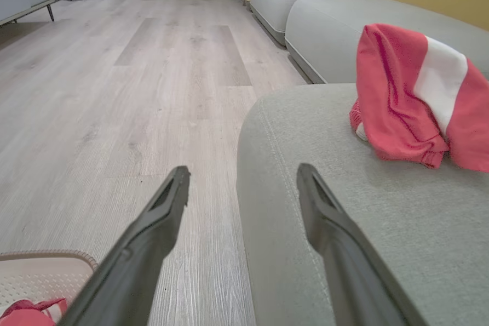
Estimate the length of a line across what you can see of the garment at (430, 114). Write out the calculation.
Physical size ≈ 12.8 cm
Edges: (424, 165), (440, 42)
Size in the image = √((440 - 424)² + (165 - 42)²) = 124 px
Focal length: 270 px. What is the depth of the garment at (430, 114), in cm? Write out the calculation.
Distance = focal length · physical size / size in the image = 270 · 12.8 / 124 = 27.9 cm
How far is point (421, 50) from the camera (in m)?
0.251
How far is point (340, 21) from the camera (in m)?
1.098
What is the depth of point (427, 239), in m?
0.232
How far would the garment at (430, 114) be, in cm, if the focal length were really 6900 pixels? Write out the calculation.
Distance = focal length · physical size / size in the image = 6900 · 12.8 / 124 = 712.3 cm
